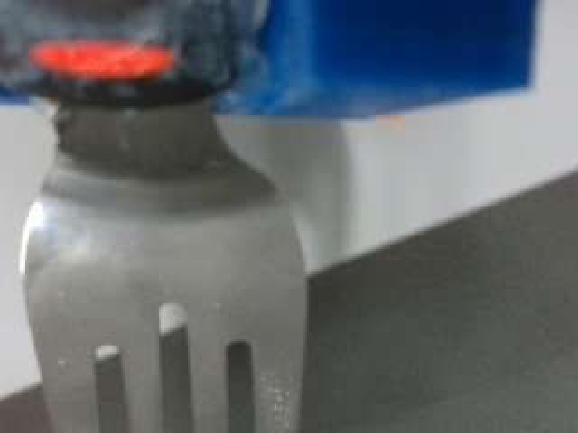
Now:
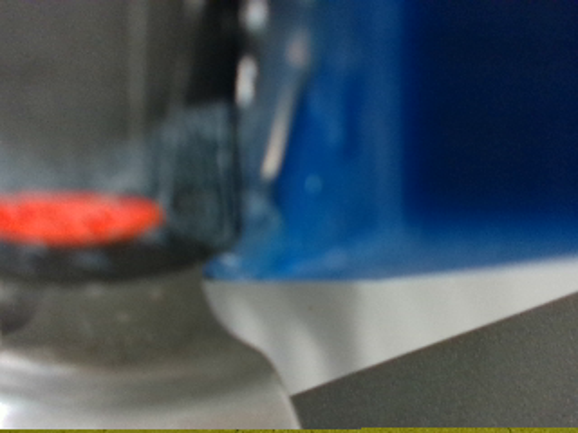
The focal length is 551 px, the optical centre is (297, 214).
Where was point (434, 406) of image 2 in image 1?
[401, 359]
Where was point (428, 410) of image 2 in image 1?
[396, 362]
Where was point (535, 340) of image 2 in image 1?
[496, 299]
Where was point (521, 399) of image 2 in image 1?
[480, 351]
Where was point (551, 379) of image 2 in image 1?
[508, 334]
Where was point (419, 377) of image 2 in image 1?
[390, 334]
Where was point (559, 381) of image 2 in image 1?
[515, 335]
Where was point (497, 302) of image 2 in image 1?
[412, 213]
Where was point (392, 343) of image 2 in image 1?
[328, 249]
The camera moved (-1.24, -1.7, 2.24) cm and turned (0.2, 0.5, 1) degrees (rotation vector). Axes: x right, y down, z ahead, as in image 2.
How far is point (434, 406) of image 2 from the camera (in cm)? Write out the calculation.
Match in image 1: (401, 359)
Lens distortion: small
Corrected for the turn = (401, 359) rotated by (-0.2, -0.5, -1) degrees = (399, 359)
Shift in y = 359 - 406 = -47 px
Pixels from centre = 359 - 214 = 145 px
Depth = (focal length * move down - pixels from centre * move ahead) / shift = (551 * (-1.7) - 145 * 2.24) / (-47) = (-936.7 - 324.8) / (-47) = -1261.5 / (-47) = 26.8 cm
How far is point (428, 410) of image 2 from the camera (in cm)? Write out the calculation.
Match in image 1: (396, 362)
Lens distortion: small
Corrected for the turn = (396, 362) rotated by (-0.2, -0.5, -1) degrees = (394, 362)
Shift in y = 362 - 410 = -48 px
Pixels from centre = 362 - 214 = 148 px
Depth = (focal length * move down - pixels from centre * move ahead) / shift = (551 * (-1.7) - 148 * 2.24) / (-48) = (-936.7 - 331.52) / (-48) = -1268.22 / (-48) = 26.4 cm
